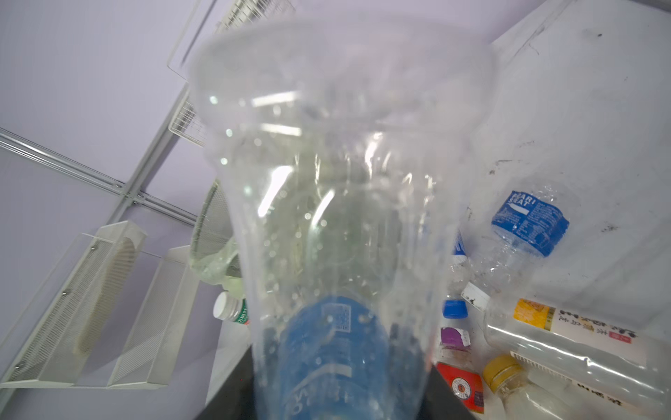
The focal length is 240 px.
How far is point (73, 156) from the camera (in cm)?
67.6
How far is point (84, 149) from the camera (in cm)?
65.9
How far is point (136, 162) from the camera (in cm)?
69.8
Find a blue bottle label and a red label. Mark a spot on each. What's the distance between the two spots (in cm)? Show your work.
Blue bottle label: pixel (532, 219), depth: about 26.3 cm
Red label: pixel (464, 382), depth: about 25.1 cm
Gap across the image: about 18.1 cm
Depth gap = 26.3 - 25.1 = 1.2 cm
Total distance = sqrt(gap across the image^2 + depth gap^2) = sqrt(18.1^2 + 1.2^2) = 18.1 cm
